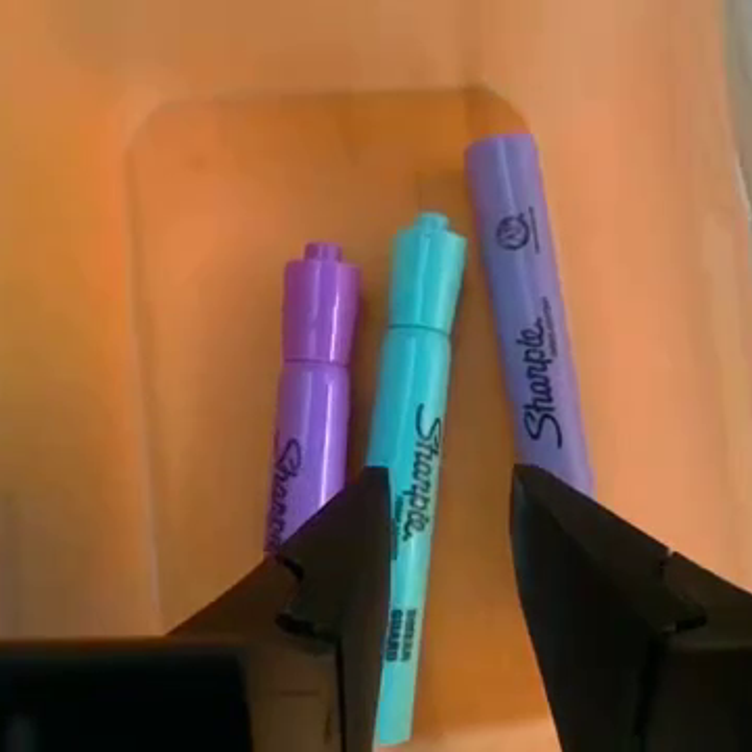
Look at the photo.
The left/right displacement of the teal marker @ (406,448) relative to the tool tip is 0.5 cm left.
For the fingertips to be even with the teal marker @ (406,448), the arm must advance 4.5 cm.
